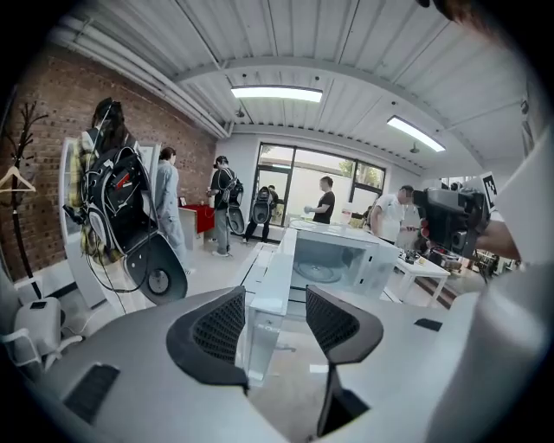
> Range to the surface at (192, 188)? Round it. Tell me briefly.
8ft, roughly.
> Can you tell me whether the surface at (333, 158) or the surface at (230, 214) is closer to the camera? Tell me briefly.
The surface at (230, 214).
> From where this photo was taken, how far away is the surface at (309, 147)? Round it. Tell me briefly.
Looks like 10ft.
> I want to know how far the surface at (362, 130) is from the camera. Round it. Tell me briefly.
Approximately 7ft.
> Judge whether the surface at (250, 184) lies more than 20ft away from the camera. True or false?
false
